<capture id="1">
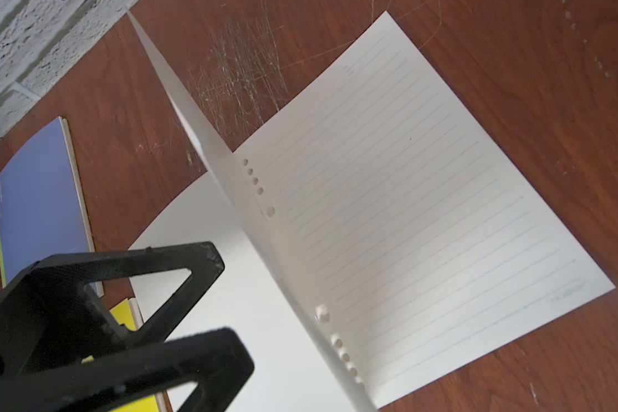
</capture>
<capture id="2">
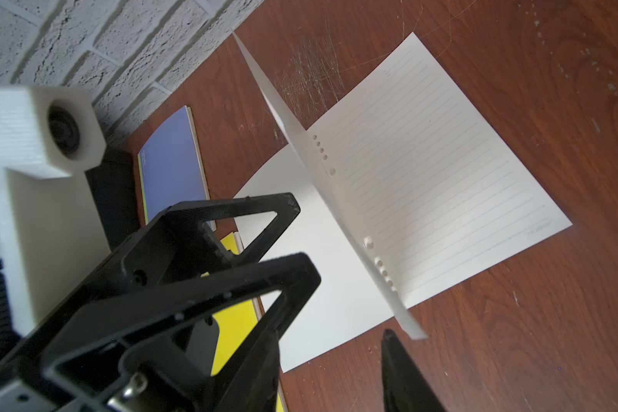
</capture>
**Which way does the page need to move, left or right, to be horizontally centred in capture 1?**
left

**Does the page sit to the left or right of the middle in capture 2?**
right

